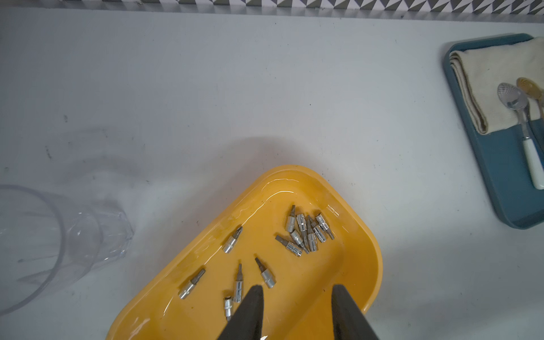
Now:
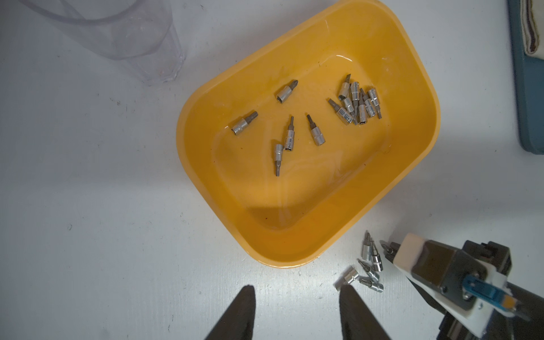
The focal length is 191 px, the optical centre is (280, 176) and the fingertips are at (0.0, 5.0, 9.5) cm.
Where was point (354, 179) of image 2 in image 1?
[315, 308]
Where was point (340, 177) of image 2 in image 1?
[301, 308]
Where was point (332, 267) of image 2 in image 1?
out of view
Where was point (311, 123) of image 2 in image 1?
[260, 266]
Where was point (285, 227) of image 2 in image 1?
out of view
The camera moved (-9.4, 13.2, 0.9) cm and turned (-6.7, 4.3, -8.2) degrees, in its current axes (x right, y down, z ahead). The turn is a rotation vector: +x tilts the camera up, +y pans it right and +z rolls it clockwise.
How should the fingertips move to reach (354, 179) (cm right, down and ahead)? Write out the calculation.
Same point in image 1: (315, 308)
Lens distortion: small
Without the rotation = (315, 308) rotated by (6.7, -4.3, 8.2) degrees = (282, 279)
Shift in y = 279 − 179 = 100 px
Pixels from centre = 279 − 176 = 103 px
Depth = (focal length × move down − pixels from centre × move ahead) / shift = (191 × 13.2 − 103 × 0.9) / 100 = (2521.2 − 92.7) / 100 = 2428.5 / 100 = 24.3 cm
Right of the camera = (x − centre x) × depth / focal length = (354 − 280) × 24.3 / 191 = 9.4 cm
Down from the camera = (y − centre y) × depth / focal length = (179 − 176) × 24.3 / 191 = 0.4 cm
Offset = (right, down, depth) − fingertips = (9.4, 0.4, 24.3) − (0.0, 5.0, 9.5) = (9.4, -4.6, 14.8) cm
Between the fingers? no
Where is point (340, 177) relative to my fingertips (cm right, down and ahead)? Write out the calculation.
Same point in image 1: (301, 308)
Lens distortion: small
Without the rotation = (301, 308) rotated by (6.7, -4.3, 8.2) degrees = (270, 278)
Shift in y = 278 − 177 = 101 px
Pixels from centre = 278 − 176 = 102 px
Depth = (focal length × move down − pixels from centre × move ahead) / shift = (191 × 13.2 − 102 × 0.9) / 101 = (2521.2 − 91.8) / 101 = 2429.4 / 101 = 24.1 cm
Right of the camera = (x − centre x) × depth / focal length = (340 − 280) × 24.1 / 191 = 7.6 cm
Down from the camera = (y − centre y) × depth / focal length = (177 − 176) × 24.1 / 191 = 0.1 cm
Offset = (right, down, depth) − fingertips = (7.6, 0.1, 24.1) − (0.0, 5.0, 9.5) = (7.6, -4.9, 14.6) cm
Between the fingers? no
